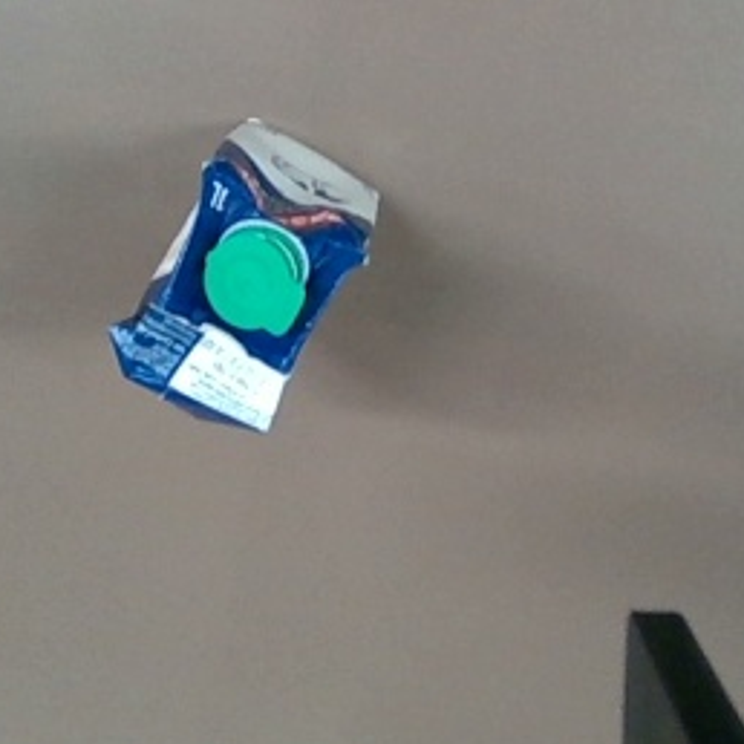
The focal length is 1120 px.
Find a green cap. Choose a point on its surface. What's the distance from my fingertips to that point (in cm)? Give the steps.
Where the fingertips would meet: at (308, 638), depth ~ 16.4 cm
Green cap: at (255, 269), depth ~ 35.5 cm
Forward = object depth - fingertip depth = 35.5 - 16.4 = 19.1 cm
Right of the fingertips ~ -2.9 cm
Down from the fingertips ~ -4.8 cm
Distance = sqrt(forward**2 + right**2 + down**2) = sqrt(19.1**2 + (-2.9)**2 + (-4.8)**2) = 19.9 cm
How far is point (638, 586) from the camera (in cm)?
57.7
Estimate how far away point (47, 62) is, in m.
0.541
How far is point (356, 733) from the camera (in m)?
0.592
